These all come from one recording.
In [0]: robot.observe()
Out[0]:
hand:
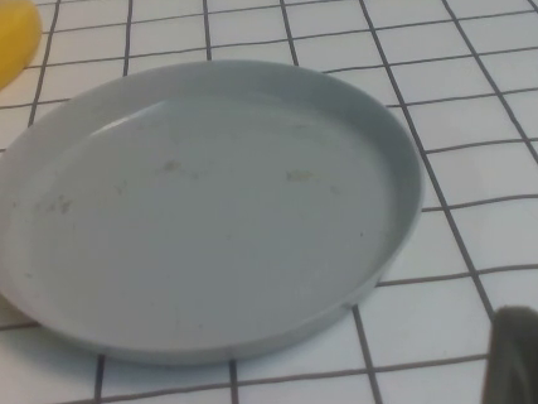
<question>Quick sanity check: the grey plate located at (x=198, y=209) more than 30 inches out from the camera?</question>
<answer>No.</answer>
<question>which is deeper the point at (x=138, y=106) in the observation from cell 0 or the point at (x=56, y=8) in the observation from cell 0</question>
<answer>The point at (x=56, y=8) in the observation from cell 0.</answer>
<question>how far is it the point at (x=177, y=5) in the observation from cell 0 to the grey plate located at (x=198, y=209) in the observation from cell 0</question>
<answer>7.8 inches.</answer>
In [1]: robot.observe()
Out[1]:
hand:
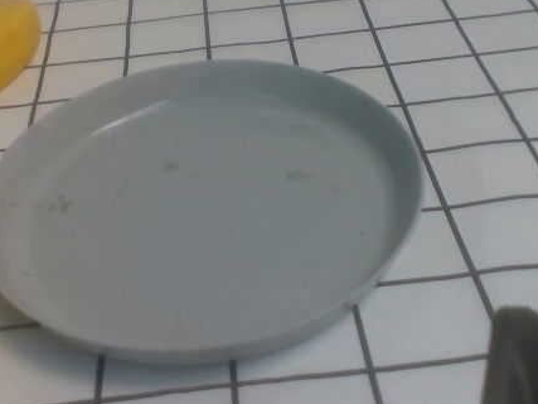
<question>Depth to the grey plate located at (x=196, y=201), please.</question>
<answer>13.1 inches.</answer>
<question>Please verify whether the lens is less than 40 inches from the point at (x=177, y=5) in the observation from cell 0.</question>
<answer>Yes.</answer>
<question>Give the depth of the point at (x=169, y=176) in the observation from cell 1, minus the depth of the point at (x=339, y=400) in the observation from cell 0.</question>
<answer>3.6 inches.</answer>
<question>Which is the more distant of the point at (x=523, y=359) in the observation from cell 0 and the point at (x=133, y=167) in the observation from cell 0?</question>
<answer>The point at (x=133, y=167) in the observation from cell 0.</answer>
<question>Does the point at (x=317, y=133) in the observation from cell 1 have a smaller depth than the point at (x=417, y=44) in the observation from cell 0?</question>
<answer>Yes.</answer>
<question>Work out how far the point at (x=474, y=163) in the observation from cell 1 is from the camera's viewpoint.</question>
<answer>13.7 inches.</answer>
